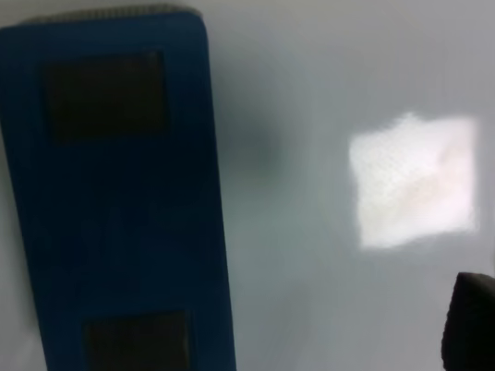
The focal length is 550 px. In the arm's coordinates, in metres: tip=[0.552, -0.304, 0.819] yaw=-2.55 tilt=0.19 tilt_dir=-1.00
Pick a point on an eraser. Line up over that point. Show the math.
Eraser: pixel (112, 221)
Going straight down, the gripper lands at: (212, 275)
Error right in the image ≈ -0.027 m
Error up in the image ≈ 0.017 m
Image right, in the arm's axes = (cos(yaw), sin(yaw)) = (cos(-2.55), sin(-2.55)) = (-0.830, -0.558)
Image up, in the arm's axes = (-sin(yaw), cos(yaw)) = (0.558, -0.830)
Move = error right × image right + error up × image up = -0.027 × (-0.830, -0.558) + 0.017 × (0.558, -0.830) = (0.032, 0.001) m
Target = tip + move = (0.552, -0.304) + (0.032, 0.001) = (0.584, -0.303) m
Distance to move = √(0.032² + 0.001²) = 0.032 m
Lined up before moving (within 0.02 m)? 0.032 ≥ 0.02, so no
